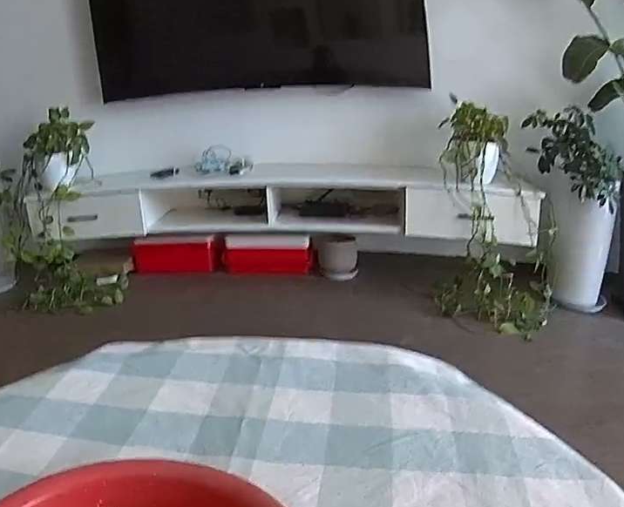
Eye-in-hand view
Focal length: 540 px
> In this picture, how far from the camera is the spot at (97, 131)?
2221 mm
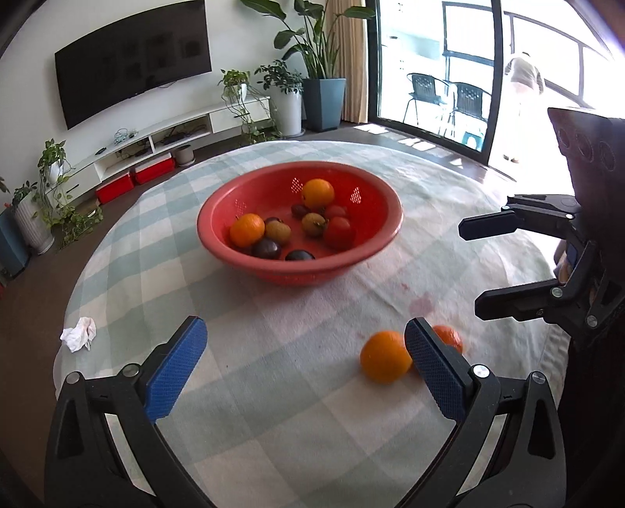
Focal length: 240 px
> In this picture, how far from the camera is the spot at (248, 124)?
1742 mm
